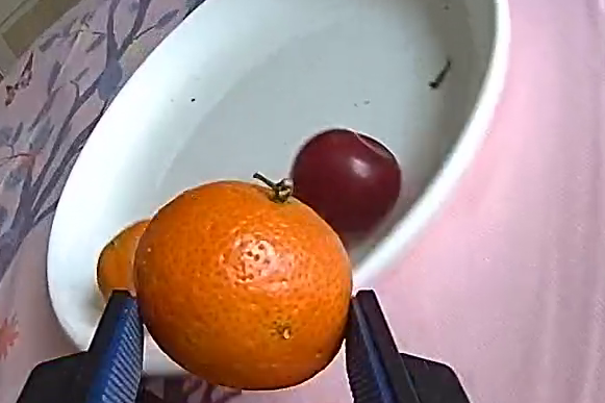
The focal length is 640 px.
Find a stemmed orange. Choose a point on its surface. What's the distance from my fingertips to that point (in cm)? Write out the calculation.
Where the fingertips would meet: pixel (251, 324), depth ≈ 12.9 cm
Stemmed orange: pixel (242, 286), depth ≈ 11.0 cm
Ahead = object depth − fingertip depth = 11.0 − 12.9 = -1.9 cm
Right of the fingertips ≈ -0.2 cm
Down from the fingertips ≈ -1.2 cm
Straight-line distance = √(ahead² + right² + down²) = √((-1.9)² + (-0.2)² + (-1.2)²) = 2.3 cm
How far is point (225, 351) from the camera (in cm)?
11.0
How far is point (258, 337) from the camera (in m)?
0.109
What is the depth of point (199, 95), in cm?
38.7
